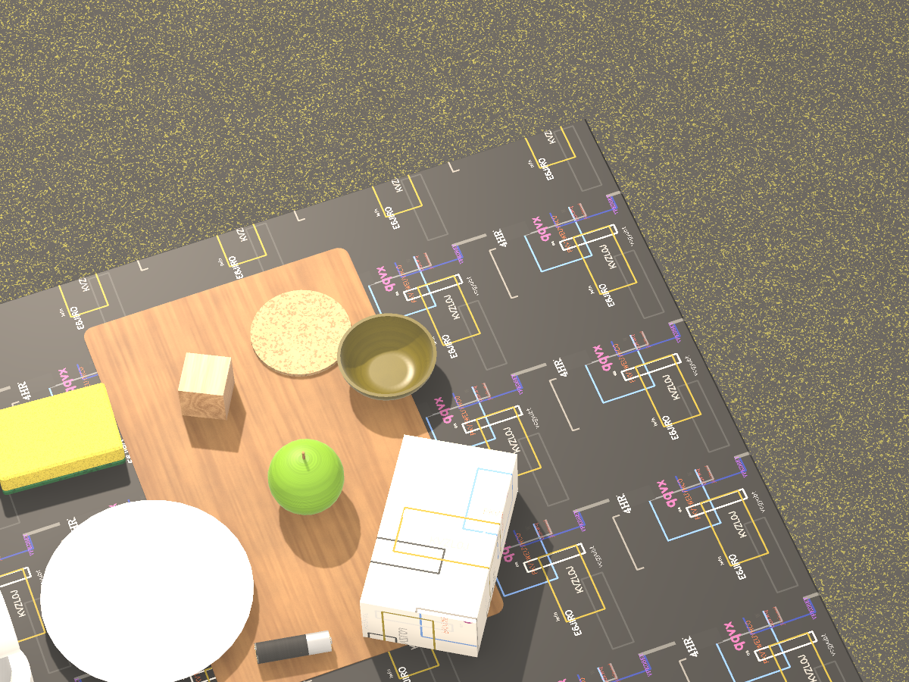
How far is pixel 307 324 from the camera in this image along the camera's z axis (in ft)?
10.893

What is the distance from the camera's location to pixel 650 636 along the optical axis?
313.9cm

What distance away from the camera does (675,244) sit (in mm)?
4109

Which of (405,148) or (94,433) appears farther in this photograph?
(405,148)

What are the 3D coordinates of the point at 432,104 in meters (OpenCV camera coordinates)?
(-0.025, -0.275, 4.227)

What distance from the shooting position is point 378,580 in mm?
3104

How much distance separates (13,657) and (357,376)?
0.415 m

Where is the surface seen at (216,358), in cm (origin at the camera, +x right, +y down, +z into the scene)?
(-21.3, 1.5, 325.9)

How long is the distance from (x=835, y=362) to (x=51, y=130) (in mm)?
950

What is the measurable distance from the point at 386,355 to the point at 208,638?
12.99 inches

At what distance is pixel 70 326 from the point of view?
333.2 cm

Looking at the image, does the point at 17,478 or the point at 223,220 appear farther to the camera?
the point at 223,220

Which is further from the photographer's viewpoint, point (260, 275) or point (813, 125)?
point (813, 125)

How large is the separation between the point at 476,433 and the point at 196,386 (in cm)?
25.4

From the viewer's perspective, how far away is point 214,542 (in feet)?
10.455

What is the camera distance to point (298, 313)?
3.327 metres

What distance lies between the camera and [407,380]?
10.776 ft

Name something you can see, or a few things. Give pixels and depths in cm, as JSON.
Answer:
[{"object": "battery", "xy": [293, 646], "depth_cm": 312.2}, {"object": "box", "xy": [439, 545], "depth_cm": 312.2}]
